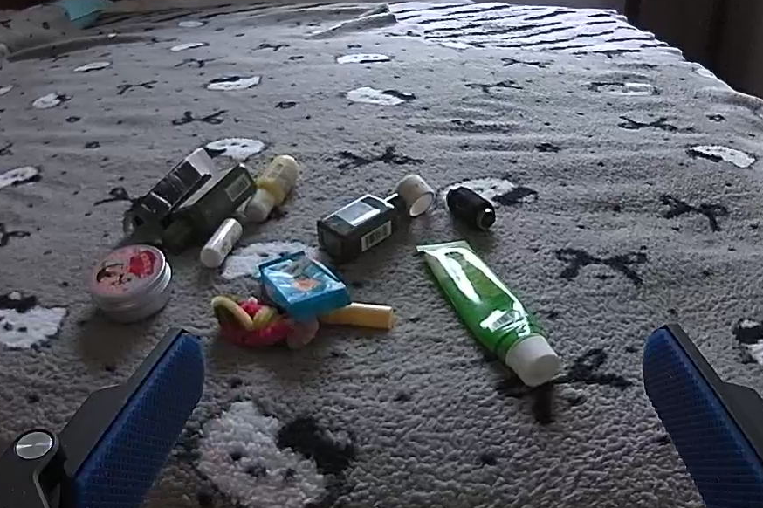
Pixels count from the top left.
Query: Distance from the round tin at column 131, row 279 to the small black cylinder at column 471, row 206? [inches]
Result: Around 11.6 inches.
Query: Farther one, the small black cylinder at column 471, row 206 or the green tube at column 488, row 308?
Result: The small black cylinder.
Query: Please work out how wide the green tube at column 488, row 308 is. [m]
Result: Around 0.042 meters.
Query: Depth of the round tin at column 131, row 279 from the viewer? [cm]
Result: Around 36.4 centimeters.
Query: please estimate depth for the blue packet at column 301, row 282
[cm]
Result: Around 37.7 centimeters.
